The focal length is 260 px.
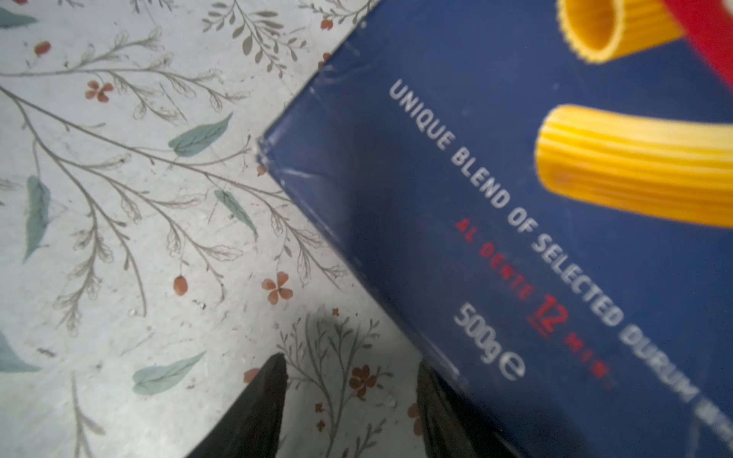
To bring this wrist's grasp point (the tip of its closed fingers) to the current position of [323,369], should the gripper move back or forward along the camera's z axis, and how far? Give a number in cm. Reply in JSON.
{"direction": "forward", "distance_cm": 2.2}

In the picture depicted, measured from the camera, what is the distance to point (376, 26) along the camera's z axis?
3.13 inches

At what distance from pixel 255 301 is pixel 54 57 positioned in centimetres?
14.5

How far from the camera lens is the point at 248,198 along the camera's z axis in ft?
0.418

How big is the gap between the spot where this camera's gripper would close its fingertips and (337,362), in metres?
0.027

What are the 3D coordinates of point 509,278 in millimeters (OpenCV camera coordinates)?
(41, 13, 68)

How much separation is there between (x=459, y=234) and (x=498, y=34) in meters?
0.056

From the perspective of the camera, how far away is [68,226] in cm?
10.6

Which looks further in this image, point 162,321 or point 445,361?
point 162,321

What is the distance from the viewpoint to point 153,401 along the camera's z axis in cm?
9.9

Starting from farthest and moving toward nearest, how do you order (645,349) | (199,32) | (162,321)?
(199,32) > (162,321) > (645,349)

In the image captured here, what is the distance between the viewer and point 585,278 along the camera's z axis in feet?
0.214

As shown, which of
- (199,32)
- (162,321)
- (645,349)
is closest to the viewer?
(645,349)

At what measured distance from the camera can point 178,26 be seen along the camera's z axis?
0.466ft

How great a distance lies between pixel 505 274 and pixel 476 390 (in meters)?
0.029

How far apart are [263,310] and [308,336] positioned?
2.3 cm

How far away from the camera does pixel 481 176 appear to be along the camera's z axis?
0.072 meters

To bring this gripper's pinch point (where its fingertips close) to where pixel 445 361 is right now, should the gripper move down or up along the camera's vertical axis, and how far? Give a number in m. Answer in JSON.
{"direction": "up", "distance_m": 0.017}

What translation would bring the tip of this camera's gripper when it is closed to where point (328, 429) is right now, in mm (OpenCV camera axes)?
(-12, 32, 16)

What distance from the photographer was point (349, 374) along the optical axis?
11.9cm

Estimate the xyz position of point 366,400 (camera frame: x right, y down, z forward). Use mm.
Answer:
(5, 75, 118)

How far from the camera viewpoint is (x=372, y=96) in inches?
3.06

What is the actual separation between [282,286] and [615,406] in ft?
0.376

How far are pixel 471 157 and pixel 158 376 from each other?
0.136m

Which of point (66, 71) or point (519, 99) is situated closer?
point (519, 99)

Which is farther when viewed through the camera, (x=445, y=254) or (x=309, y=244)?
(x=309, y=244)

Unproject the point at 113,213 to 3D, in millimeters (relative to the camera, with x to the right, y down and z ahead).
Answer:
(-105, -5, 112)
